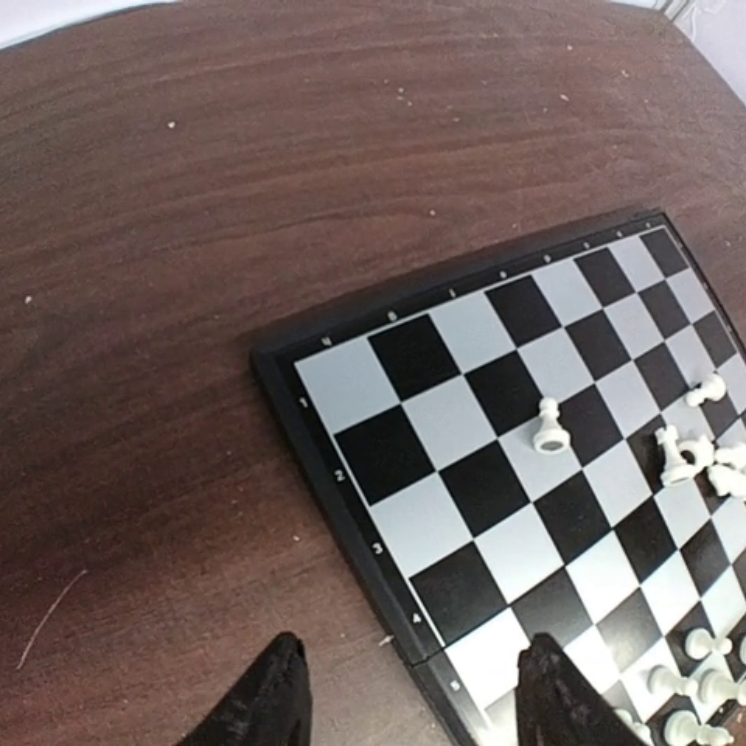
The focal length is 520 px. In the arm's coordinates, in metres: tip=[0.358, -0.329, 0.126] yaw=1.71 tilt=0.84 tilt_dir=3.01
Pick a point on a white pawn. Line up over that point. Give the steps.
White pawn: at (552, 439)
Spot straight below the gripper: (333, 618)
Gap right in the picture ~ 0.084 m
Gap up in the picture ~ 0.074 m
Picture right, in the arm's axes = (cos(yaw), sin(yaw)) = (cos(1.71), sin(1.71)) = (-0.139, 0.990)
Picture up, in the arm's axes = (-sin(yaw), cos(yaw)) = (-0.990, -0.139)
Move = gap right * picture right + gap up * picture up = 0.084 * (-0.139, 0.990) + 0.074 * (-0.990, -0.139) = (-0.085, 0.073) m
Goal = tip + move = (0.358, -0.329) + (-0.085, 0.073) = (0.273, -0.256) m
Distance to move = sqrt((-0.085)**2 + 0.073**2) = 0.112 m
Lined up before moving (within 0.02 m)? 0.112 >= 0.02, so no
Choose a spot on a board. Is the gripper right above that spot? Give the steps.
Board: at (482, 543)
Spot straight below the gripper: (333, 618)
Gap right in the picture ~ 0.057 m
Gap up in the picture ~ 0.031 m
Picture right, in the arm's axes = (cos(yaw), sin(yaw)) = (cos(1.71), sin(1.71)) = (-0.139, 0.990)
Picture up, in the arm's axes = (-sin(yaw), cos(yaw)) = (-0.990, -0.139)
Move = gap right * picture right + gap up * picture up = 0.057 * (-0.139, 0.990) + 0.031 * (-0.990, -0.139) = (-0.039, 0.052) m
Goal = tip + move = (0.358, -0.329) + (-0.039, 0.052) = (0.319, -0.277) m
Distance to move = sqrt((-0.039)**2 + 0.052**2) = 0.065 m
Lined up (within 0.02 m)? 0.065 >= 0.02, so no
